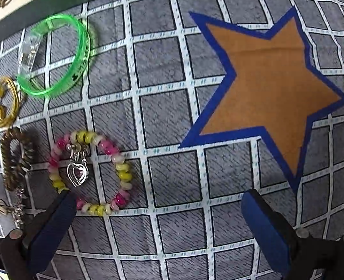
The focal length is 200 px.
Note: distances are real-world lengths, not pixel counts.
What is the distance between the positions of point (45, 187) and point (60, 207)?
0.080 meters

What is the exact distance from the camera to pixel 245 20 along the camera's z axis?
0.129m

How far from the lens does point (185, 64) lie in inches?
5.22

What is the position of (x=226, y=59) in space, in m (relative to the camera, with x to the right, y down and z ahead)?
(0.041, -0.057, 0.131)

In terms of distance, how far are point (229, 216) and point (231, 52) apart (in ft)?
0.396

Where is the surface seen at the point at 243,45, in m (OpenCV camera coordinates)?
(0.055, -0.071, 0.130)

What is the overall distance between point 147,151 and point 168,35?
0.285 feet

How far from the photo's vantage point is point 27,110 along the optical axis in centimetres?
14.0

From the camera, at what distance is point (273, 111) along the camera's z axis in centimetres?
13.1

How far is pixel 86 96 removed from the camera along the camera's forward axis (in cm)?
13.6

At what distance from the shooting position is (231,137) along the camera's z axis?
0.133m

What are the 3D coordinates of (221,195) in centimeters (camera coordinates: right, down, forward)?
(3.6, 4.0, 13.5)

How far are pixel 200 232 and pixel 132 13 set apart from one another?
0.179 meters

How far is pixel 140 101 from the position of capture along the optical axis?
13.5 centimetres

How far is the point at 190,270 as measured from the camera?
13.7 cm

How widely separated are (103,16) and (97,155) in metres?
0.116

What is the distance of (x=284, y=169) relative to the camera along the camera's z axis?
0.131m

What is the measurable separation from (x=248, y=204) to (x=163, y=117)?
0.078 metres
